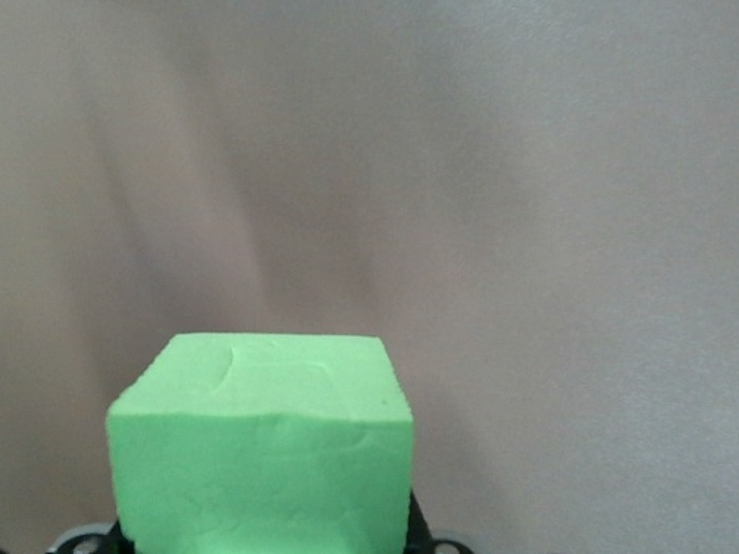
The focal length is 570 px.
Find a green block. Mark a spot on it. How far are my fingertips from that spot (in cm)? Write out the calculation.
Where the fingertips would meet: pixel (280, 515), depth ≈ 16.4 cm
Green block: pixel (260, 448), depth ≈ 10.6 cm
Forward = object depth - fingertip depth = 10.6 - 16.4 = -5.8 cm
Right of the fingertips ≈ 0.0 cm
Down from the fingertips ≈ -3.4 cm
Straight-line distance = sqrt(forward^2 + right^2 + down^2) = sqrt((-5.8)^2 + 0.0^2 + (-3.4)^2) = 6.7 cm
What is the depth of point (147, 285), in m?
0.32
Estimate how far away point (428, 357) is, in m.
0.27
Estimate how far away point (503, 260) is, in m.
0.25
